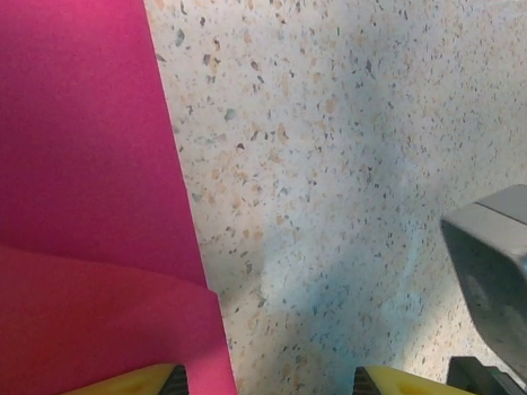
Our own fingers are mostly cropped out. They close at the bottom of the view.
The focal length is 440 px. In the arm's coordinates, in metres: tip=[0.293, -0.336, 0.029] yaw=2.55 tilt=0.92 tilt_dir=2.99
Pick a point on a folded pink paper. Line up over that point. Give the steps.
Folded pink paper: at (38, 180)
Going straight down, the gripper lands at: (211, 360)
Error right in the image ~ -0.037 m
Error up in the image ~ 0.044 m
Image right, in the arm's axes = (cos(yaw), sin(yaw)) = (cos(2.55), sin(2.55)) = (-0.830, 0.558)
Image up, in the arm's axes = (-sin(yaw), cos(yaw)) = (-0.558, -0.830)
Move = error right * image right + error up * image up = -0.037 * (-0.830, 0.558) + 0.044 * (-0.558, -0.830) = (0.006, -0.057) m
New position = tip + move = (0.293, -0.336) + (0.006, -0.057) = (0.299, -0.393) m
Distance to move = sqrt(0.006**2 + (-0.057)**2) = 0.057 m
Already lined up (within 0.02 m)? 0.057 >= 0.02, so no
